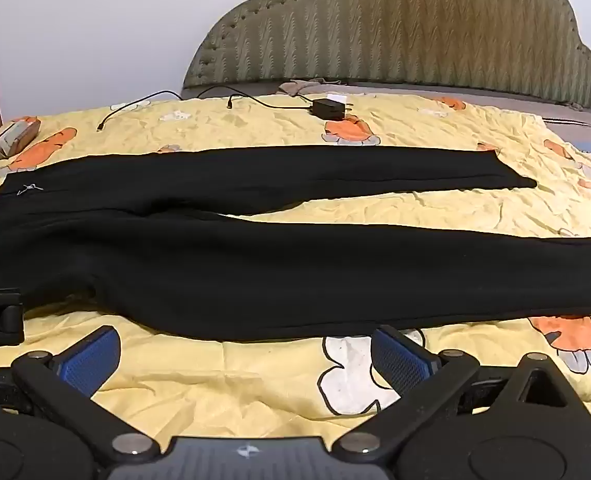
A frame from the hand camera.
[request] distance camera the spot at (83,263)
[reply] 294 mm.
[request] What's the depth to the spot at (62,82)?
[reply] 1100 mm, roughly.
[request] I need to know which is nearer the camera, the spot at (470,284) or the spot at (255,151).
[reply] That's the spot at (470,284).
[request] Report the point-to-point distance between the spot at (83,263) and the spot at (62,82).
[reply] Around 1174 mm, point to point.
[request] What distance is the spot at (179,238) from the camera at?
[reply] The depth is 339 mm.
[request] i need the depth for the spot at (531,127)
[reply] It's about 862 mm away.
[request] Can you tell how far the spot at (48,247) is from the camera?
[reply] The spot at (48,247) sits about 321 mm away.
